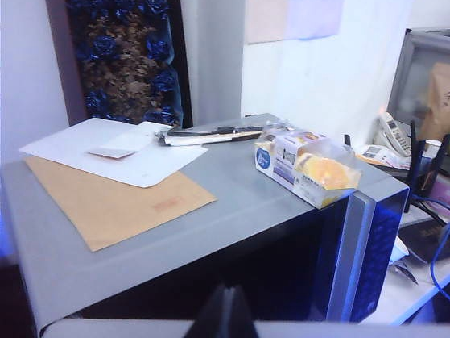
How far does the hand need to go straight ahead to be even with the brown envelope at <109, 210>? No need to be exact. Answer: About 25 cm.
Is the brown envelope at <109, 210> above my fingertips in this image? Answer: Yes.
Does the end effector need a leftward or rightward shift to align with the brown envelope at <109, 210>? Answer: Left.
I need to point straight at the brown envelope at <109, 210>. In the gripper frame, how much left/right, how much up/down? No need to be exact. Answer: 16 cm to the left, 17 cm down.
